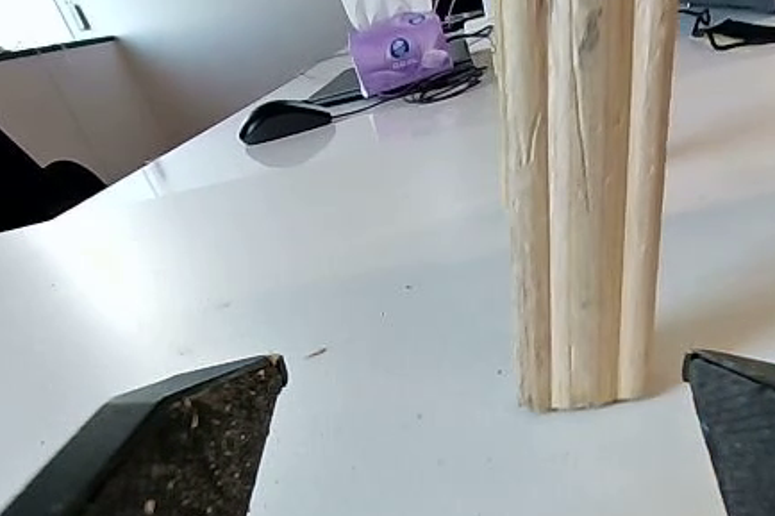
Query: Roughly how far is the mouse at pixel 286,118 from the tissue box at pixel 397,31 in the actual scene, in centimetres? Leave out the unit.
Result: 17.2
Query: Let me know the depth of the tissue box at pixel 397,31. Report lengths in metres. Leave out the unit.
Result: 0.661
